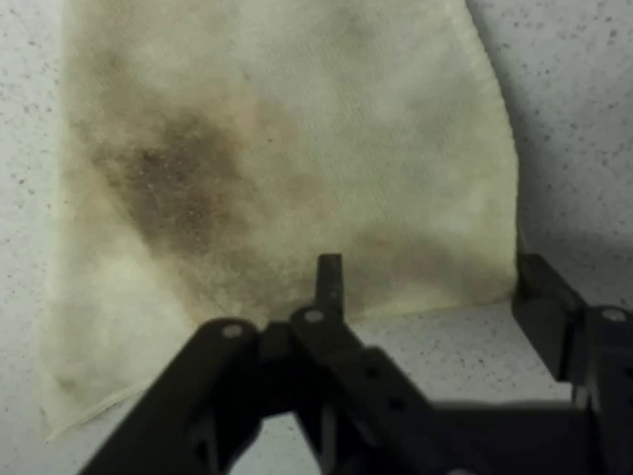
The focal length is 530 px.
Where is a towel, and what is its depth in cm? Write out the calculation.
Location: (285, 131)
Opposite edges: (55, 195), (516, 195)
Size in the image = 516 - 55 = 461 px
Physical size: about 19.0 cm
Distance = focal length * physical size / size in the image = 530 * 19.0 / 461 = 21.8 cm
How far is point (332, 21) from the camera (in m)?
0.180
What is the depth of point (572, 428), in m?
0.091
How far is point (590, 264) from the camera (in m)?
0.201
